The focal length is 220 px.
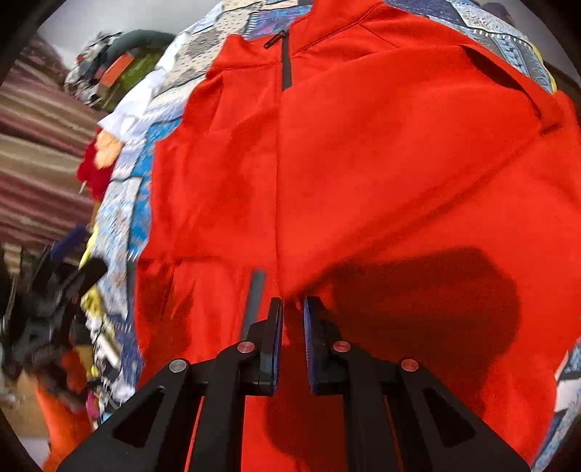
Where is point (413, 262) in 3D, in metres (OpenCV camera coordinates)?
(0.064, 0.009, 0.105)

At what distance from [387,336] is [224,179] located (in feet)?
0.692

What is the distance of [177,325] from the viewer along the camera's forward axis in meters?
0.188

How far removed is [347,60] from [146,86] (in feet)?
2.018

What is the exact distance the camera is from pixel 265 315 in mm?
143

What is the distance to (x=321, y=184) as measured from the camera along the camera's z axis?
14.2cm

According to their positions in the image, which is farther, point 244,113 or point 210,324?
point 244,113

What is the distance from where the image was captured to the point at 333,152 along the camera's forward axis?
138 millimetres

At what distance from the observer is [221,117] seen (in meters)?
0.239

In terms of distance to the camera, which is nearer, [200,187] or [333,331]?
[333,331]

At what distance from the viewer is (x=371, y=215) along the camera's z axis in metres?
0.121

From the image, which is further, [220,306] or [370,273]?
[220,306]

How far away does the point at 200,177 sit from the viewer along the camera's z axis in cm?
26.7

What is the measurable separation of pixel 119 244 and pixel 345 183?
36.9cm

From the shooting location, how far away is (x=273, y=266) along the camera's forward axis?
0.152m

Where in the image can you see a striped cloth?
(40,153)

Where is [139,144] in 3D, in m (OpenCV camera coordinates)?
(-0.311, -0.205, 0.340)

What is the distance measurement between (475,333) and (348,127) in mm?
146
